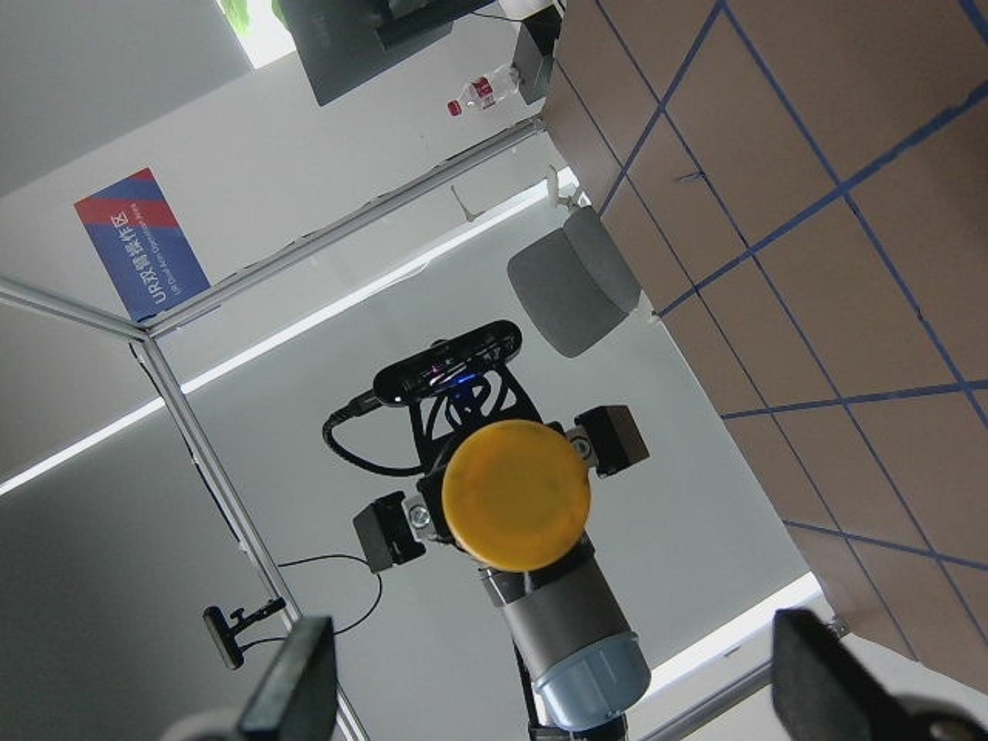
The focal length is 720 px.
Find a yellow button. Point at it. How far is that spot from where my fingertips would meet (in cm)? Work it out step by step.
Where the fingertips would meet: pixel (549, 629), depth ≈ 16.0 cm
Yellow button: pixel (516, 485), depth ≈ 19.0 cm
Ahead = object depth - fingertip depth = 19.0 - 16.0 = 3.0 cm
Right of the fingertips ≈ -0.7 cm
Down from the fingertips ≈ -2.7 cm
Total distance = √(ahead² + right² + down²) = √(3.0² + (-0.7)² + (-2.7)²) = 4.1 cm
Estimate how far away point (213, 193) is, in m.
2.701
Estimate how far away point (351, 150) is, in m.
2.741
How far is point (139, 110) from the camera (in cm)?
270.7
